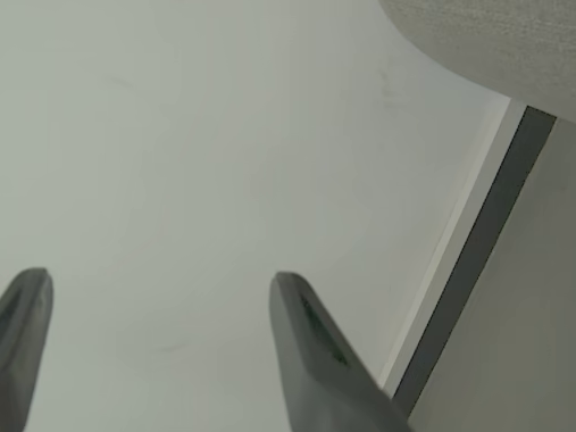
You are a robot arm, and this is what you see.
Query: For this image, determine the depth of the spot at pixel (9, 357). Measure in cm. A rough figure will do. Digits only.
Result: 8
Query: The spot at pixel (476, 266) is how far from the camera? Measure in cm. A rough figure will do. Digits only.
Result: 76
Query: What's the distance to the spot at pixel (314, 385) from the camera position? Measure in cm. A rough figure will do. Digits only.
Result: 8
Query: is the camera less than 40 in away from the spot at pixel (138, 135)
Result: yep
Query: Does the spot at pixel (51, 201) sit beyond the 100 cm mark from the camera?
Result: nope
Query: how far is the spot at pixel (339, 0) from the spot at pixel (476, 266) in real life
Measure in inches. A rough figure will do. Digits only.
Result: 15
